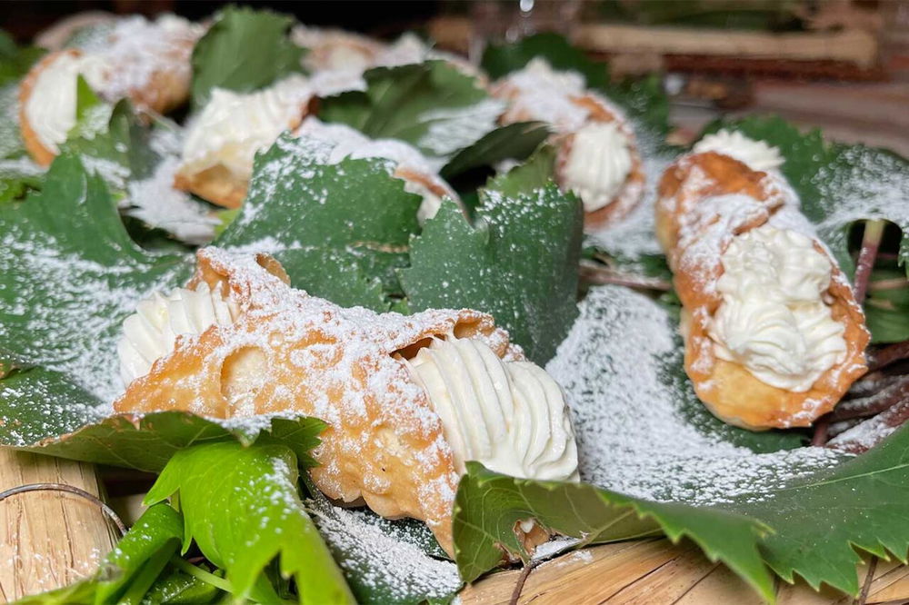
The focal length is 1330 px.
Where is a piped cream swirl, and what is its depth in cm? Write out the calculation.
Pixel: (498, 410)
Edges: (420, 350), (576, 471)
Size in the image = sqrt((576 - 420)^2 + (471 - 350)^2) = 197 px
Physical size: about 4.8 cm
Distance = focal length * physical size / size in the image = 1330 * 4.8 / 197 = 32.4 cm
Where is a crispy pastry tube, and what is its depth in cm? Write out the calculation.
Pixel: (705, 287)
Edges: (697, 153), (806, 423)
Size in the image = sqrt((806 - 697)^2 + (423 - 153)^2) = 291 px
Physical size: about 8.4 cm
Distance = focal length * physical size / size in the image = 1330 * 8.4 / 291 = 38.4 cm
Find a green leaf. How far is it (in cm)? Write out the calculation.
Pixel: (592, 522)
Edges: (455, 509), (758, 539)
Size in the image = sqrt((758 - 455)^2 + (539 - 509)^2) = 304 px
Physical size: about 6.8 cm
Distance = focal length * physical size / size in the image = 1330 * 6.8 / 304 = 29.8 cm
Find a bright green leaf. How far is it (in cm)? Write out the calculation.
Pixel: (251, 517)
Edges: (176, 453), (353, 602)
Size in the image = sqrt((353 - 176)^2 + (602 - 453)^2) = 231 px
Physical size: about 5.1 cm
Distance = focal length * physical size / size in the image = 1330 * 5.1 / 231 = 29.4 cm
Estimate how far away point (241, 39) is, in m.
0.515
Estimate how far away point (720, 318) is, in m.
0.378
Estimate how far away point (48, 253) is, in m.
0.382
